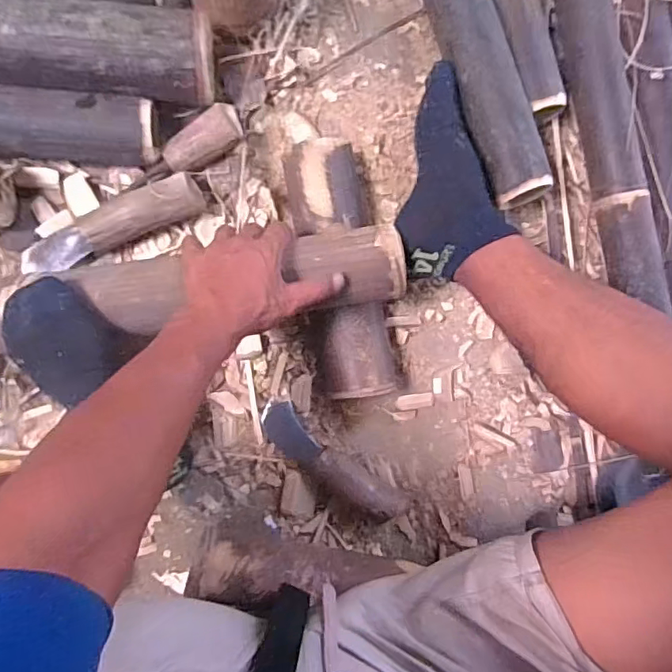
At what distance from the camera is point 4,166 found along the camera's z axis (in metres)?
0.588

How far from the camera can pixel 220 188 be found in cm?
62.2

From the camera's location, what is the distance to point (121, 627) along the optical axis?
0.376 metres

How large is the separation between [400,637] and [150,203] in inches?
19.15

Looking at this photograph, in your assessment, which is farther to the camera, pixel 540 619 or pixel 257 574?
pixel 257 574

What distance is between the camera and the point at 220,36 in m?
0.634

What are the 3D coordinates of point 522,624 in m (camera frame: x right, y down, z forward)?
(0.141, 0.220, 0.382)

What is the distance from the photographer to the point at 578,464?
25.45 inches

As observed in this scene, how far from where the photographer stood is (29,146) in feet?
1.945

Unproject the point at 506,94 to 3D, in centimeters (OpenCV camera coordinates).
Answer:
(18.2, -25.0, 59.4)

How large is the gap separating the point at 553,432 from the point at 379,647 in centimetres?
36.5

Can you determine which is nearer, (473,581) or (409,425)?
(473,581)

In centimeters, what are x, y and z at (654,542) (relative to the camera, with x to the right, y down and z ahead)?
(24.2, 15.8, 38.4)

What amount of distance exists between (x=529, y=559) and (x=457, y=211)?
33.9 centimetres

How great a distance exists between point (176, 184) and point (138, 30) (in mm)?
140

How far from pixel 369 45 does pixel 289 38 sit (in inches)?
3.73

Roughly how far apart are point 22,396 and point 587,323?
1.886ft

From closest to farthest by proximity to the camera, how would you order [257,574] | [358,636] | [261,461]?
[358,636], [257,574], [261,461]

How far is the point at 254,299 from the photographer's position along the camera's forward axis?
48.6cm

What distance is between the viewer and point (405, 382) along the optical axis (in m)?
0.652

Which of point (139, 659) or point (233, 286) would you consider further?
point (233, 286)

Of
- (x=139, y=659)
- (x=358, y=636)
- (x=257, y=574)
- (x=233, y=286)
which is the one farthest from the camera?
(x=257, y=574)

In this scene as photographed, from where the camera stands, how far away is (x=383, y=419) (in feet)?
2.129
